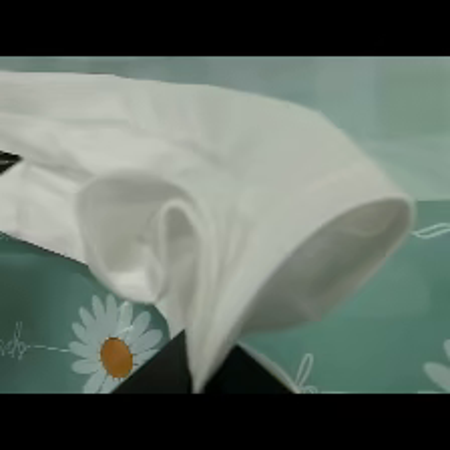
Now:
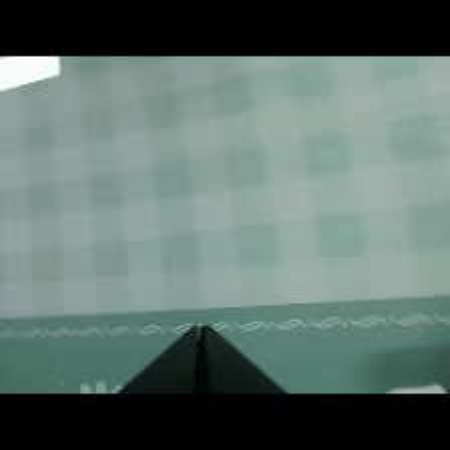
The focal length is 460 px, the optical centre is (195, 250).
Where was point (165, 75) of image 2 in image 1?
out of view
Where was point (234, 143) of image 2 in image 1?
out of view
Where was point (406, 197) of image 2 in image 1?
out of view
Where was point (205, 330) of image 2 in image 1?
on the gripper
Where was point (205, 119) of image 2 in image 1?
out of view
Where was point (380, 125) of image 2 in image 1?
out of view
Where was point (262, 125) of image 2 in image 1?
out of view
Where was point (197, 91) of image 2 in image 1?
out of view
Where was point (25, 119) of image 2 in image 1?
out of view
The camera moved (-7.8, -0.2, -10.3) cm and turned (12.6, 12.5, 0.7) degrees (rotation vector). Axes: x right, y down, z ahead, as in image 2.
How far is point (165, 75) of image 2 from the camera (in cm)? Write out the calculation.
In image 1: out of view, so can't triangulate
Estimated depth ≈ 50.4 cm
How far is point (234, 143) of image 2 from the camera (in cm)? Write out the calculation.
In image 1: out of view, so can't triangulate
Estimated depth ≈ 47.2 cm
